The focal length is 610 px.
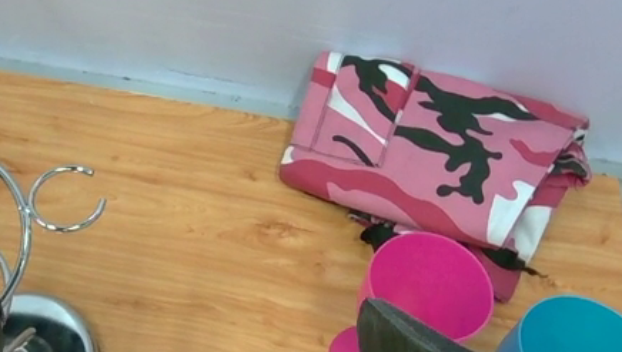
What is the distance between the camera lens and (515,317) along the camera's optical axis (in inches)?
24.25

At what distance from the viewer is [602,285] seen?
65.4 cm

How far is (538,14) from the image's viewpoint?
0.63m

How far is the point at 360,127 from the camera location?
0.64m

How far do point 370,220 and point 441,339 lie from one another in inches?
20.37

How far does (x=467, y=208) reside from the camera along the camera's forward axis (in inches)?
23.40

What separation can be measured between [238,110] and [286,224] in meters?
0.16

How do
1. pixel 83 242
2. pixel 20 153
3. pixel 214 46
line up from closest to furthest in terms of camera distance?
1. pixel 83 242
2. pixel 20 153
3. pixel 214 46

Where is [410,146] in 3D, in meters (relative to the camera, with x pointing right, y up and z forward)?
(0.093, 0.027, 0.626)

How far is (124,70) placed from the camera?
734 mm

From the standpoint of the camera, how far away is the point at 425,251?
1.500 ft

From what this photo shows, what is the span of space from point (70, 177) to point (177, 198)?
118 millimetres

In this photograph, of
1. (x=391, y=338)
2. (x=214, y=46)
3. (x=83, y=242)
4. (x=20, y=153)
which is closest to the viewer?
(x=391, y=338)

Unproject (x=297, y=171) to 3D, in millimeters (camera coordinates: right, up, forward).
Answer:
(-16, 4, 640)

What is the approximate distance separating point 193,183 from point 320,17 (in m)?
0.21

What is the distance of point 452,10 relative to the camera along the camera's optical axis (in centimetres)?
63.6

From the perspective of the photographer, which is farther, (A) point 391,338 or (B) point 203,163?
(B) point 203,163

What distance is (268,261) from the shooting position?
1.987 feet

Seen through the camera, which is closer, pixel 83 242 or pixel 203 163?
pixel 83 242

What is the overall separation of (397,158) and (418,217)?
0.203 ft

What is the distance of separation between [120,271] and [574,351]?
0.39 m

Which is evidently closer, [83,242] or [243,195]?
[83,242]

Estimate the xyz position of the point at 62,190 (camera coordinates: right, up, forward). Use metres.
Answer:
(-0.260, -0.014, 0.612)
